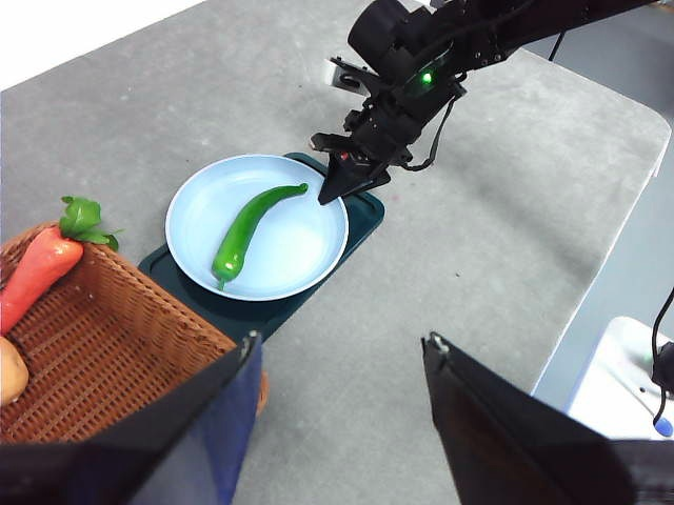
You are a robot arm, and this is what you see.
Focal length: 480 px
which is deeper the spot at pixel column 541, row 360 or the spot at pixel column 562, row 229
The spot at pixel column 562, row 229 is further away.
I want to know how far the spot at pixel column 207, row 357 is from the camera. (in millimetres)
417 mm.
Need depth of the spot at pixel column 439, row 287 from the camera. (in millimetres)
Around 544 mm.
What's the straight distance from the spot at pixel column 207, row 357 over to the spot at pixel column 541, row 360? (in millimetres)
roughly 336 mm
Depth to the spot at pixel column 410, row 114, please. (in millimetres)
Approximately 472 mm.
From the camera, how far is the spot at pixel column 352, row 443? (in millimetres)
434 mm from the camera.
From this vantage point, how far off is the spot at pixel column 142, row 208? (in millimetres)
Its depth is about 572 mm.
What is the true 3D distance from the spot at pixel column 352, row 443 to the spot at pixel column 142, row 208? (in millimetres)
The distance is about 362 mm.
